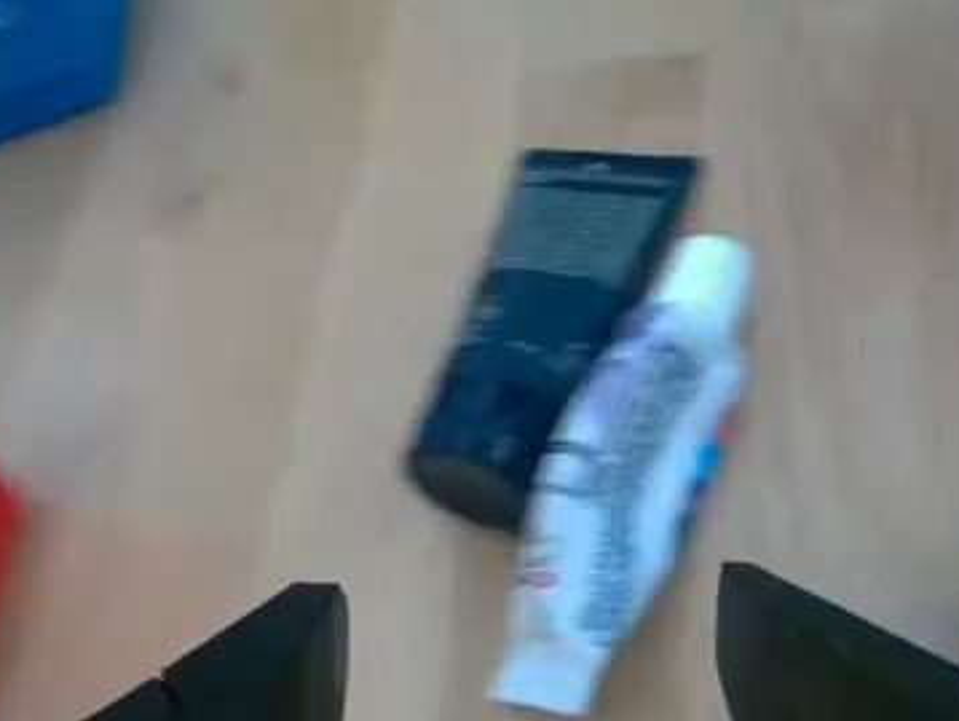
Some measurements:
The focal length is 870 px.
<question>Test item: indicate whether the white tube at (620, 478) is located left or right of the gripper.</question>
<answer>right</answer>
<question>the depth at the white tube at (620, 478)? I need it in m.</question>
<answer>about 0.157 metres</answer>
